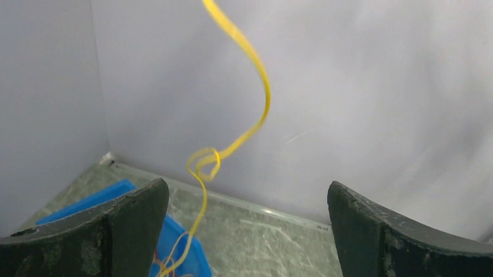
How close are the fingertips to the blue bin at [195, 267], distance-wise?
370 millimetres
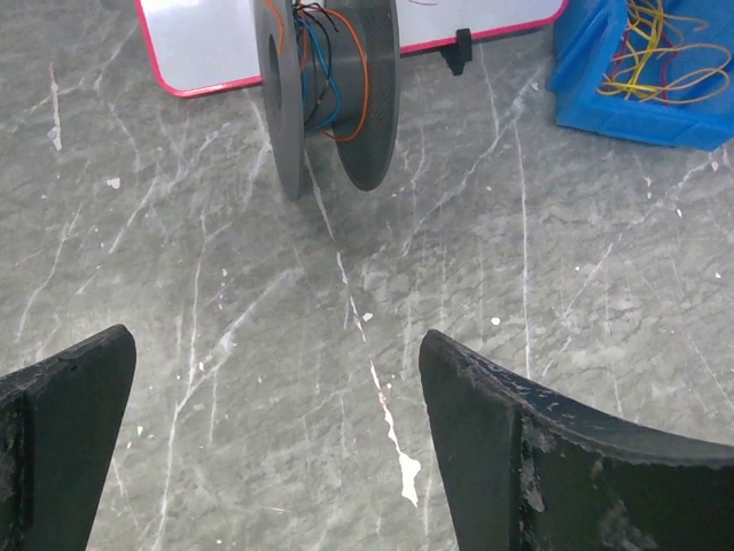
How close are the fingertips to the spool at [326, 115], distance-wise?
266 millimetres
